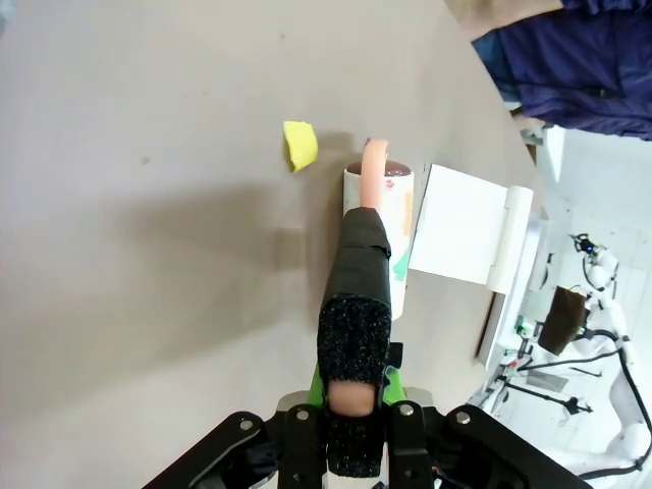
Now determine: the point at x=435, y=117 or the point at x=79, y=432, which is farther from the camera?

point at x=435, y=117

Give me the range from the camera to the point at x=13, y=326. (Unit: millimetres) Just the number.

106

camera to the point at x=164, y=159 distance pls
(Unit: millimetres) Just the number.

145

